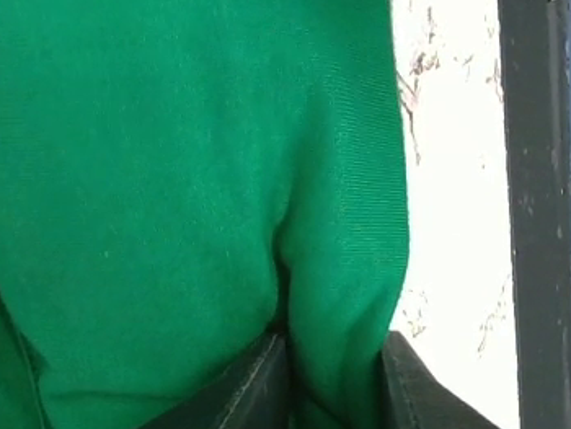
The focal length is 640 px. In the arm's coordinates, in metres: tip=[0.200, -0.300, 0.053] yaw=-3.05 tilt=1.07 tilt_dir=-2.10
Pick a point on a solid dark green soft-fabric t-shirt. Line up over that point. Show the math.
Solid dark green soft-fabric t-shirt: pixel (116, 123)
Going straight down, the gripper lands at: (236, 327)
Error right in the picture ≈ -0.047 m
Error up in the picture ≈ 0.047 m
Picture right, in the arm's axes = (cos(yaw), sin(yaw)) = (cos(-3.05), sin(-3.05)) = (-0.996, -0.091)
Picture up, in the arm's axes = (-sin(yaw), cos(yaw)) = (0.091, -0.996)
Move = error right × picture right + error up × picture up = -0.047 × (-0.996, -0.091) + 0.047 × (0.091, -0.996) = (0.051, -0.043) m
Goal = tip + move = (0.200, -0.300) + (0.051, -0.043) = (0.251, -0.343) m
Distance to move = √(0.051² + (-0.043)²) = 0.067 m
Already lined up (within 0.02 m)? 0.067 ≥ 0.02, so no
